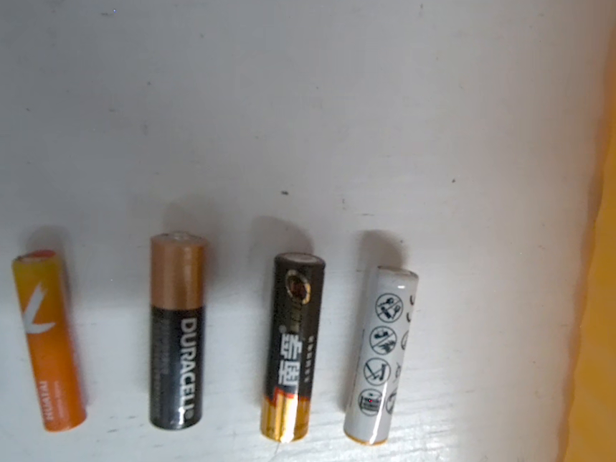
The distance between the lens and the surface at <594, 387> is 132 millimeters.
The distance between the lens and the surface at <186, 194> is 134 millimeters.
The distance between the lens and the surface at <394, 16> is 131 millimeters.
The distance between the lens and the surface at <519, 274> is 143 millimeters.
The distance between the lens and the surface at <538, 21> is 133 millimeters.
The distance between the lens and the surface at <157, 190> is 134 millimeters.
